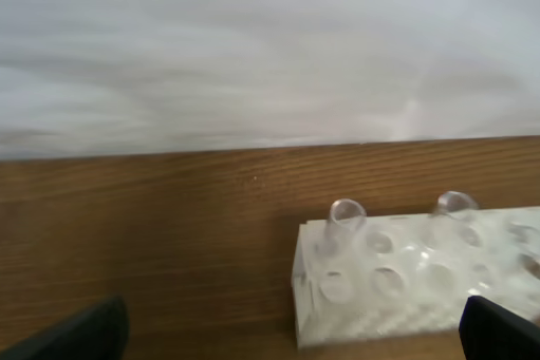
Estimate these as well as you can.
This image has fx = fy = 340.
**Question:** With respect to the gripper, is the rack located at x=447, y=277 located on the left or on the right?
**Answer:** right

**Question:** How far does the rack located at x=447, y=277 lie from the point of view of this shot in cm?
**Answer:** about 19.7 centimetres

